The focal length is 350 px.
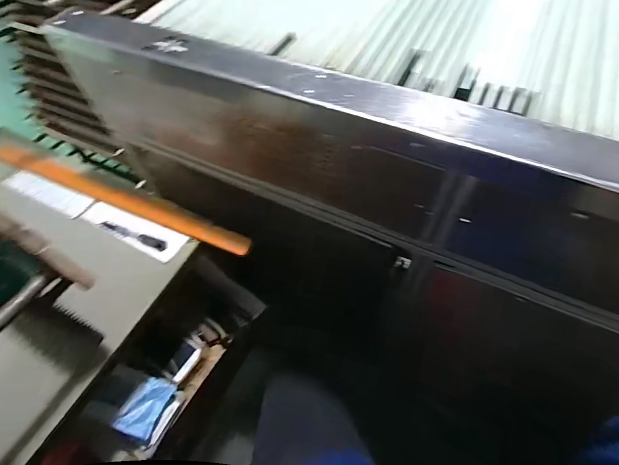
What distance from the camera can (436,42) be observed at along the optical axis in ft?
1.42

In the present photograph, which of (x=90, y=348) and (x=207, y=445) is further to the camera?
(x=207, y=445)

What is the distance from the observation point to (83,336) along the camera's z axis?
1.704 ft

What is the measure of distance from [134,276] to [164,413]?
0.27 metres

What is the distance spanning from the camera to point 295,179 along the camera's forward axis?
49.3 cm

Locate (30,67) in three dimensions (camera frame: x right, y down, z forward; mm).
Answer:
(-695, -412, 871)

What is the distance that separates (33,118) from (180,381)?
78.3 centimetres

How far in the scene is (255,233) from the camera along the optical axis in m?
0.81

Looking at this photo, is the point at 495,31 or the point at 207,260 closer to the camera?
the point at 495,31

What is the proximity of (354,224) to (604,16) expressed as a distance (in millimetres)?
410

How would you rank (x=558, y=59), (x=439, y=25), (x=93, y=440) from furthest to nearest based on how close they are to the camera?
(x=93, y=440) > (x=439, y=25) > (x=558, y=59)

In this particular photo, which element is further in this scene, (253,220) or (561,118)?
(253,220)

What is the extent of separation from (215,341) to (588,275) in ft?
2.15

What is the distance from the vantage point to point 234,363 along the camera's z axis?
102.3cm

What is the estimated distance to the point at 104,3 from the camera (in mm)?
660

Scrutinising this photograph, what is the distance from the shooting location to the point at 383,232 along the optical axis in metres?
0.49

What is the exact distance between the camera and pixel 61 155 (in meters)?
1.01

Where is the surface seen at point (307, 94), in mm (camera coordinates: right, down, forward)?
(-2, -149, 377)

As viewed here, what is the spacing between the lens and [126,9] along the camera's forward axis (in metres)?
0.65

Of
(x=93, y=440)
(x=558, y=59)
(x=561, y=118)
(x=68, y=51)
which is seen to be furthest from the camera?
(x=93, y=440)

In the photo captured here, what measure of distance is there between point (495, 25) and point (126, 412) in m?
0.82

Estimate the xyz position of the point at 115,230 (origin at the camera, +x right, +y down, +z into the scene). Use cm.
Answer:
(-34.1, -0.4, 61.6)

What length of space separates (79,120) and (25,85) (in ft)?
0.57
